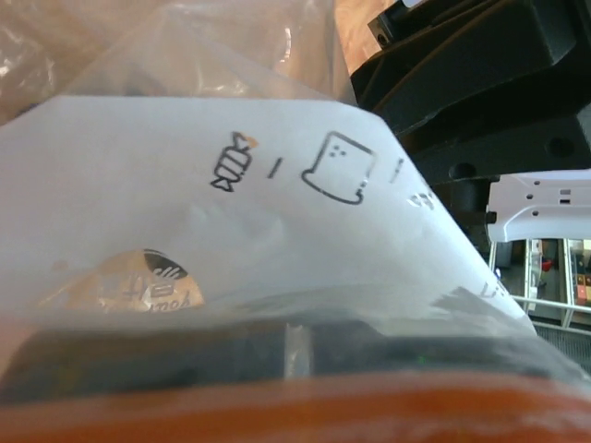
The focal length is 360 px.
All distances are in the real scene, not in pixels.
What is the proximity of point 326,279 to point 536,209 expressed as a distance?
369 mm

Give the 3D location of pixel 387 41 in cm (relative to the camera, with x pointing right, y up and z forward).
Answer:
(4.0, 8.6, 16.8)

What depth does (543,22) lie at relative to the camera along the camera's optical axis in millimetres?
97

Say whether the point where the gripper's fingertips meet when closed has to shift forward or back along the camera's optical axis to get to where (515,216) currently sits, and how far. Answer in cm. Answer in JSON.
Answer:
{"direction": "forward", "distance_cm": 22.6}

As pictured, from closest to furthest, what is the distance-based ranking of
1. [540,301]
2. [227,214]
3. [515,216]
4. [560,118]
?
[227,214]
[560,118]
[515,216]
[540,301]

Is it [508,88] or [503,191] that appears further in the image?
[503,191]

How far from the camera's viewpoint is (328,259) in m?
0.088

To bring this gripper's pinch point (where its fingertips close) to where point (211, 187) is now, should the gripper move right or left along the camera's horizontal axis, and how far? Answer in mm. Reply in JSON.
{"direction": "left", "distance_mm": 21}

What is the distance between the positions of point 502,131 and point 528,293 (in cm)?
479.1

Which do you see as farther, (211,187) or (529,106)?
(529,106)

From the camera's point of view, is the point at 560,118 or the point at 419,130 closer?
the point at 560,118

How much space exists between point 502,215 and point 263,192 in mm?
367

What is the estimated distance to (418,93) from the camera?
12.5 cm

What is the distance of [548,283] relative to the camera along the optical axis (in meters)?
4.171

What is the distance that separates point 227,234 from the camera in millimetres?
87

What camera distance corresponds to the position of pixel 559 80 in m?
0.115

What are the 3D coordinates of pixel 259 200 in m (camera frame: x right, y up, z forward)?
(-0.010, 0.006, 0.088)

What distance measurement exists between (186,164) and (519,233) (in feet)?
1.268

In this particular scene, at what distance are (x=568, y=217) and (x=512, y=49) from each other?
329 millimetres

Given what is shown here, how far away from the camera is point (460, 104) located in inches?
5.34

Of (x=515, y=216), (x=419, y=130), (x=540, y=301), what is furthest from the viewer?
(x=540, y=301)

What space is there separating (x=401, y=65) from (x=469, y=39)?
4.0cm

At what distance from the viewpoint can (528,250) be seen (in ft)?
14.404

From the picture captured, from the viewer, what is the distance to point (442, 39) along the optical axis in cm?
12.8

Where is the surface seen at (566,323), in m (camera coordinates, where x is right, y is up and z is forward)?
(2.960, -1.102, 3.974)

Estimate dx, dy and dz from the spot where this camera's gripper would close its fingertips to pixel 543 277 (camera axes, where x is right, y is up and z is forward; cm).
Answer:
(288.5, -60.8, 409.7)

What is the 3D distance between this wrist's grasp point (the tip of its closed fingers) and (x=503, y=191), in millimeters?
328
